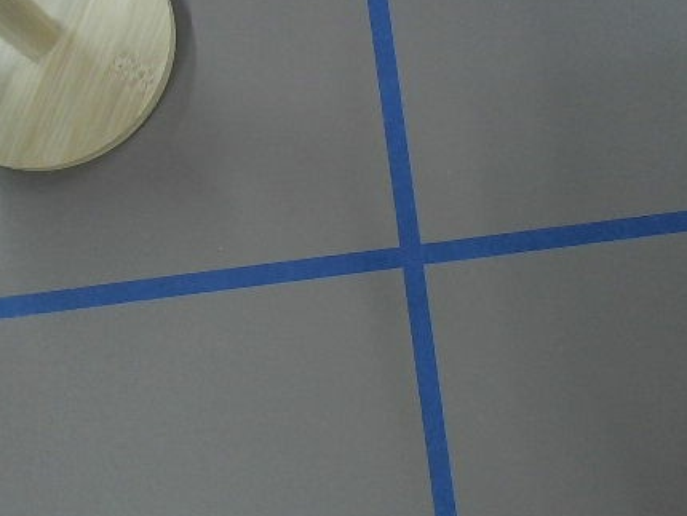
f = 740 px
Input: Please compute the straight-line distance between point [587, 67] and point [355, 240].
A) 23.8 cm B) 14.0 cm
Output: B
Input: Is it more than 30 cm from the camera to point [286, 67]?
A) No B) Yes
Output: B
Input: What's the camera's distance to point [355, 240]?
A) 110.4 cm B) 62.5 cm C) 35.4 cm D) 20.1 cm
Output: C
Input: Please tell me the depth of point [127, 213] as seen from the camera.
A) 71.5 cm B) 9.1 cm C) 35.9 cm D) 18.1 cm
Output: C
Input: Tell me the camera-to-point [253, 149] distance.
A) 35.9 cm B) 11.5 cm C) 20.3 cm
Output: A
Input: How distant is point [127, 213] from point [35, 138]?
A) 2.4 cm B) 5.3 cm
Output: B
